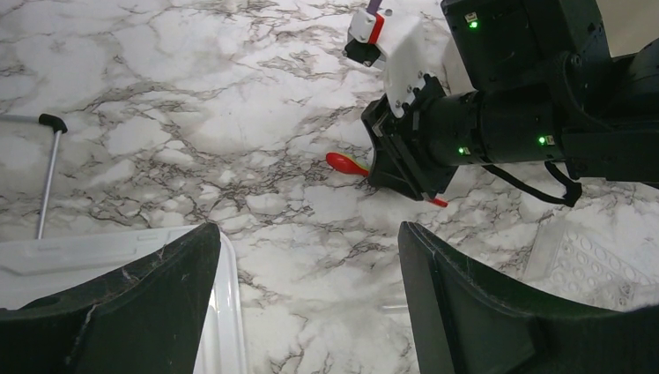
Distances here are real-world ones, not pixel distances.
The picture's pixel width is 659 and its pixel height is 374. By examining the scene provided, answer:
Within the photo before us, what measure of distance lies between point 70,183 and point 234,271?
0.567 ft

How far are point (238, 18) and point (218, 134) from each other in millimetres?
164

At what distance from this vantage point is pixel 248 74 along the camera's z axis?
1.428 feet

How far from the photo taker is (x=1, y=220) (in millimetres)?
324

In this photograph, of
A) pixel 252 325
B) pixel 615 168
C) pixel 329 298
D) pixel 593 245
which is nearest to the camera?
pixel 615 168

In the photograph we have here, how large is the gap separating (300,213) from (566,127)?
0.24m

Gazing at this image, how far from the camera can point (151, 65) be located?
16.20 inches

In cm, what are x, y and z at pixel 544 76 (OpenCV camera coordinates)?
(12.2, -6.3, 21.3)

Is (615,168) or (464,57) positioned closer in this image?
(615,168)

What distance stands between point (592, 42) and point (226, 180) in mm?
313

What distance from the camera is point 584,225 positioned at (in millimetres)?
465

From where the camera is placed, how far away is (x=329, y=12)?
0.50m

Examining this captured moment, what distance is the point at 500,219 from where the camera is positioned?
44.1 cm

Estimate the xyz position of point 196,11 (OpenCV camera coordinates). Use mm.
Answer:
(-159, -211, 452)

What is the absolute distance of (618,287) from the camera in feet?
1.45

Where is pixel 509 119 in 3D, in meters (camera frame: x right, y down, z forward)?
(0.117, -0.044, 0.245)

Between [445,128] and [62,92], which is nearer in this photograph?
[445,128]

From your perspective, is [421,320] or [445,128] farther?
[445,128]

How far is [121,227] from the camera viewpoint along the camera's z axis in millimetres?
344

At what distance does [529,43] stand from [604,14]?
0.40m

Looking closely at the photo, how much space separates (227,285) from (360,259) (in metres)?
0.13

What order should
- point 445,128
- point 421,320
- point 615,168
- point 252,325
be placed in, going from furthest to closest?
point 252,325, point 445,128, point 615,168, point 421,320

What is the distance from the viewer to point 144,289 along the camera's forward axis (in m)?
0.09
